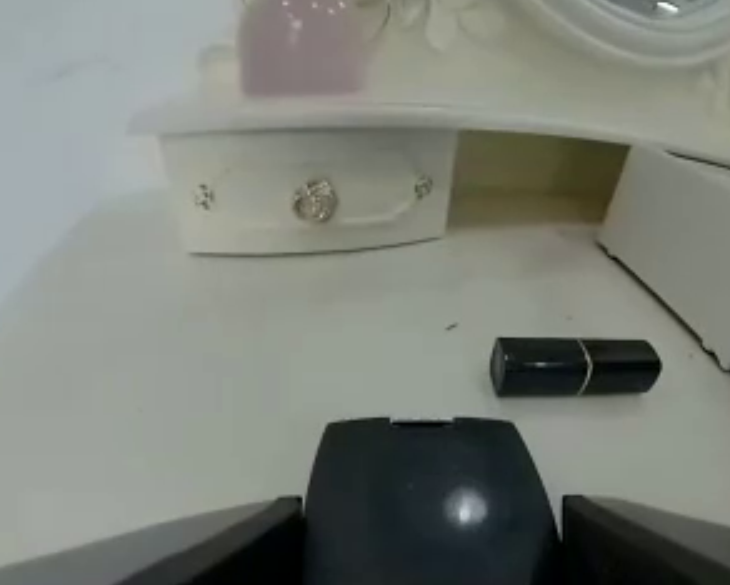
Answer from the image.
Q: Please report the distance between the lens and the pink perfume bottle at [303, 36]. No need to be exact. Write numbers in words.
A: nineteen centimetres
Q: how far away is the black lipstick at [573, 366] from the cream dressing table at [121, 393]
No need to be exact. Write numbers in words.
A: nineteen centimetres
Q: Less than 30 centimetres from the camera: is that where the cream dressing table at [121, 393] is? (yes/no)
A: yes
Q: Seen from the camera, which is farther off, the small drawer shelf at [313, 191] or the black compact at [431, 533]?
A: the small drawer shelf
Q: What distance is the black lipstick at [573, 366] from the camera at? No need to be exact. Write numbers in words.
A: thirteen centimetres
Q: Which object, the spot at pixel [441, 521] or the spot at pixel [246, 163], has more distance to the camera?
A: the spot at pixel [246, 163]
Q: Which is at less depth: the spot at pixel [163, 521] or the spot at pixel [131, 241]?
A: the spot at pixel [163, 521]
